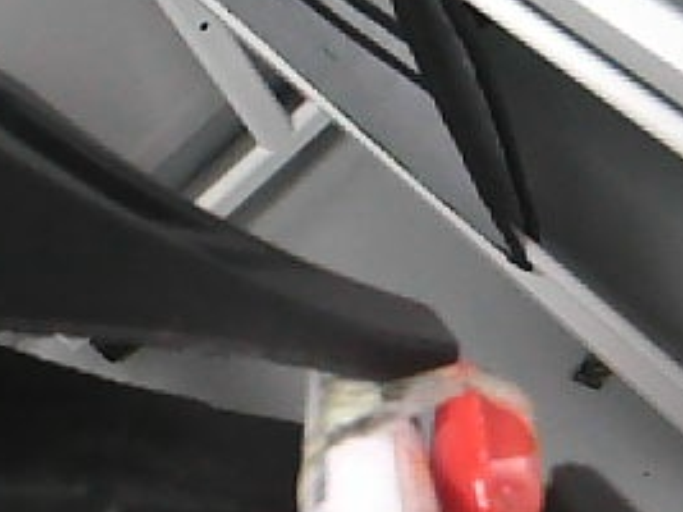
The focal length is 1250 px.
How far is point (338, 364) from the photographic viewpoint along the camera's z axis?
0.15 meters

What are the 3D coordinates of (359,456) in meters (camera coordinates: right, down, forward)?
(0.002, 0.020, 0.126)

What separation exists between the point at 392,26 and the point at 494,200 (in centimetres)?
14.4

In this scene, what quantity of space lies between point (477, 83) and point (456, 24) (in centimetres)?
4.0

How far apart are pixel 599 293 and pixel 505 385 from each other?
513 mm

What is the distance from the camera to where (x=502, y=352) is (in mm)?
1107

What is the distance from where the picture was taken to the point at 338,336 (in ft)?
0.49

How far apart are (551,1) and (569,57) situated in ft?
0.14

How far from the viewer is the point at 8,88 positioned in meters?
0.14

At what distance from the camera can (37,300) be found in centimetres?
13.8

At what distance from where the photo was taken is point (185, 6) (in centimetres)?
98.4

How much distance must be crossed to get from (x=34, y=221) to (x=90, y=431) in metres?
0.03

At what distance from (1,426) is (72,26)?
881 mm

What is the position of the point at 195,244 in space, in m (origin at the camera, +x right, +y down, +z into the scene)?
(-0.017, -0.001, 0.147)

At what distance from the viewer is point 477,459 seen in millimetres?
126

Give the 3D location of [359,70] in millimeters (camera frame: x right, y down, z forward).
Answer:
(9, -92, 615)

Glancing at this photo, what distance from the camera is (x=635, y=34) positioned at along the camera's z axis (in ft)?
1.06

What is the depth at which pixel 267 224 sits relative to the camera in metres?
1.24
